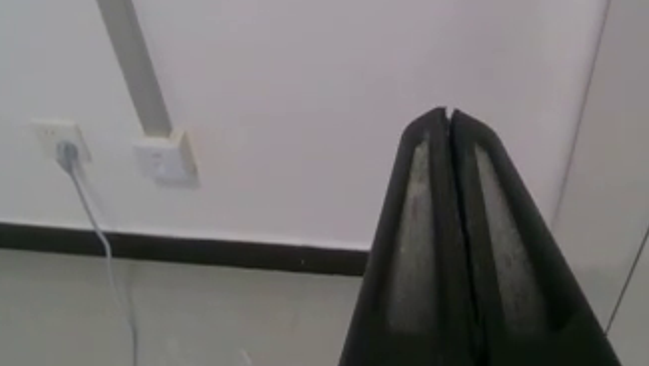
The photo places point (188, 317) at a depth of 996 millimetres.
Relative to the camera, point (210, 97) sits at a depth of 797 millimetres.
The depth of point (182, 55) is 758 millimetres.
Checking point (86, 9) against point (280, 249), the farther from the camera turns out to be point (280, 249).
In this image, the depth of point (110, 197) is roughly 972 millimetres.
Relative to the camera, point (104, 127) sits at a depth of 867 millimetres.
